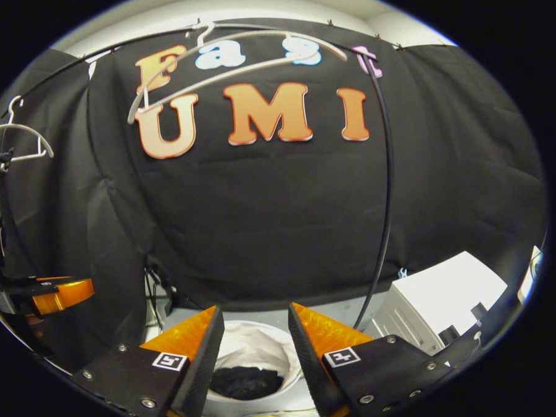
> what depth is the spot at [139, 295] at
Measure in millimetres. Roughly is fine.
around 871 mm
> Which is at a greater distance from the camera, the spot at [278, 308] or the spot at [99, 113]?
the spot at [278, 308]
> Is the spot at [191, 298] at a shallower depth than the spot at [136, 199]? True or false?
false
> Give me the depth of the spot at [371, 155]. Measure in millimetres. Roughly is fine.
around 904 mm
